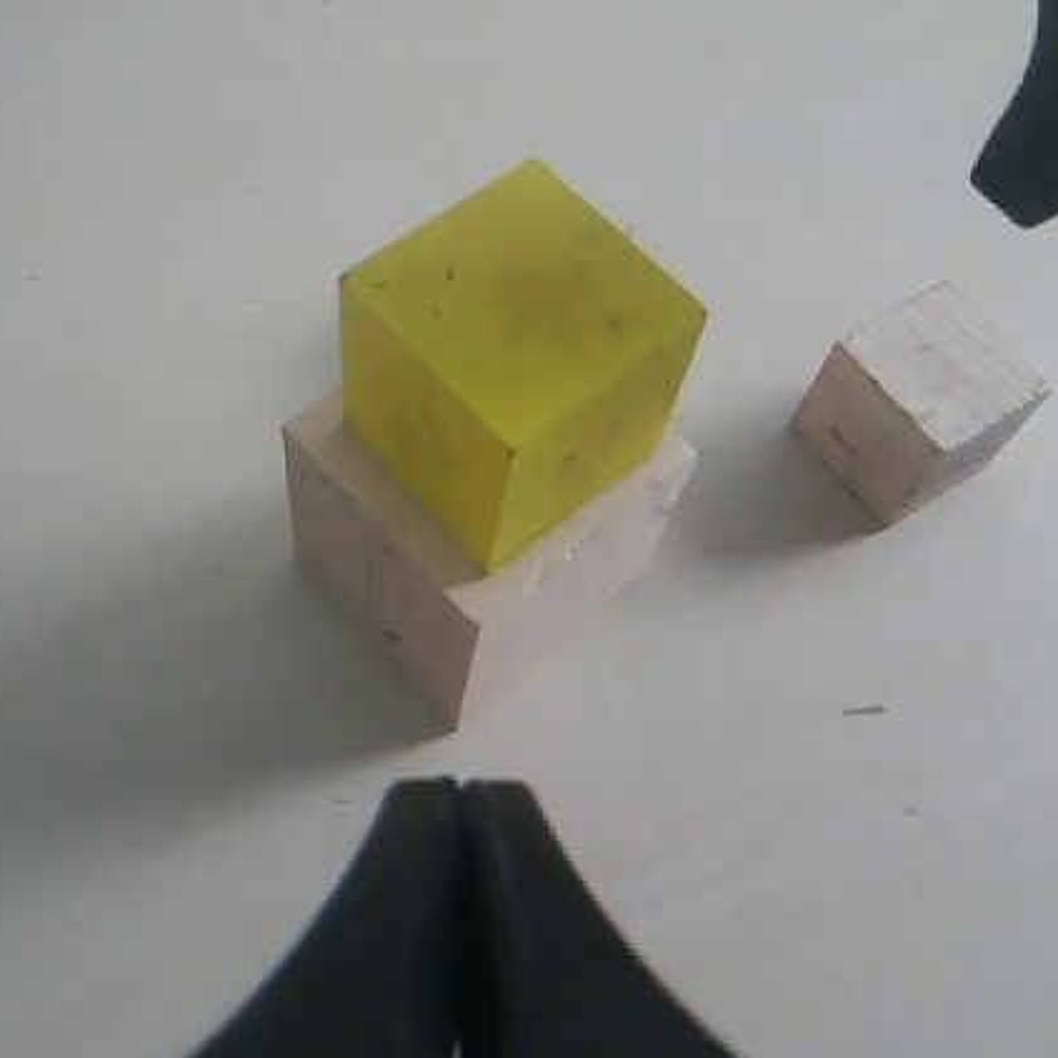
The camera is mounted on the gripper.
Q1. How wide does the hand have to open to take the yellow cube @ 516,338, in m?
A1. 0.080

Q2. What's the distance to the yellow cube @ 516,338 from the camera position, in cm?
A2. 26.4

